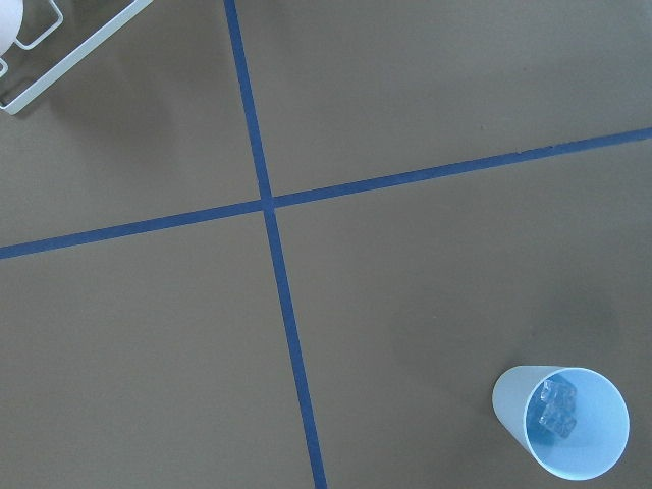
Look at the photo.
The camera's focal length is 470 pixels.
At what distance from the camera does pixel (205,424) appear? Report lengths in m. Approximately 0.397 m
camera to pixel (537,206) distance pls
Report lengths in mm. Approximately 430 mm
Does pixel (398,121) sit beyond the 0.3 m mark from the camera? Yes
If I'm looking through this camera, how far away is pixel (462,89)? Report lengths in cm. Approximately 43.6 cm
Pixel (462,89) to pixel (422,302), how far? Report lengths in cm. Approximately 19.9 cm
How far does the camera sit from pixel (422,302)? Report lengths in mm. Approximately 416 mm
